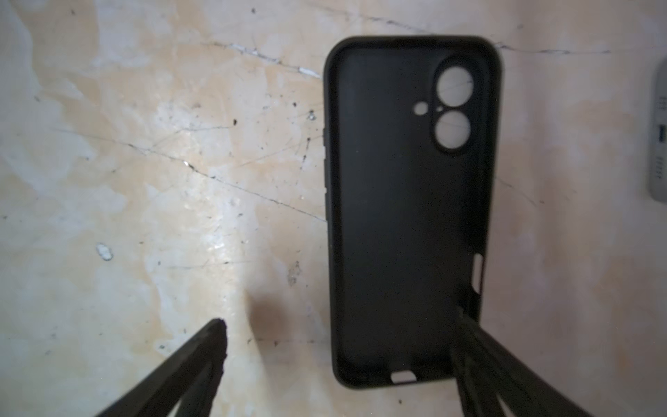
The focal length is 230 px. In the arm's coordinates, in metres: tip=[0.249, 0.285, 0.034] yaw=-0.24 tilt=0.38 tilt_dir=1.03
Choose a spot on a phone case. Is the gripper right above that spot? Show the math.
Phone case: at (408, 191)
Spot straight below the gripper: (330, 309)
Offset right in the picture ≈ 0.036 m
Offset up in the picture ≈ 0.053 m
Picture right, in the arm's axes = (cos(yaw), sin(yaw)) = (cos(-0.24), sin(-0.24)) = (0.971, -0.238)
Picture up, in the arm's axes = (-sin(yaw), cos(yaw)) = (0.238, 0.971)
Move = offset right × picture right + offset up × picture up = 0.036 × (0.971, -0.238) + 0.053 × (0.238, 0.971) = (0.048, 0.043) m
New position = tip + move = (0.249, 0.285) + (0.048, 0.043) = (0.297, 0.328) m
Length of the move = √(0.048² + 0.043²) = 0.064 m
Lined up (within 0.02 m)? 0.064 ≥ 0.02, so no
